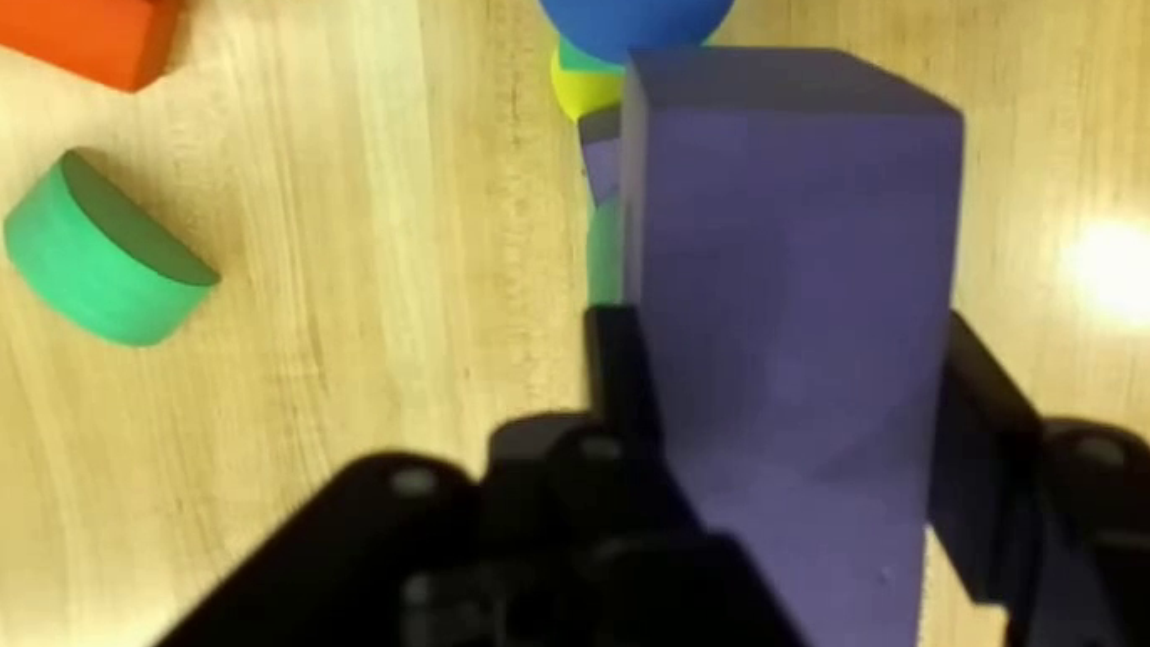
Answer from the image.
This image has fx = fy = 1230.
Lowering the maximum range of a depth filter until one of the purple block near (x=787, y=151) or the green half-round block near (x=109, y=269) is dropped, which goes first?
the green half-round block
Suppose a straight sweep across the picture passes the green half-round block near (x=109, y=269) and then the purple block near (x=787, y=151). Does it end on the left or right side?
right
Quick one: tapping the purple block near (x=787, y=151) to move it farther from the green half-round block near (x=109, y=269). left or right side, as seen in the image?
left
If the green half-round block near (x=109, y=269) were moved to exactly where the purple block near (x=787, y=151) is, would it look smaller in the photo?
no
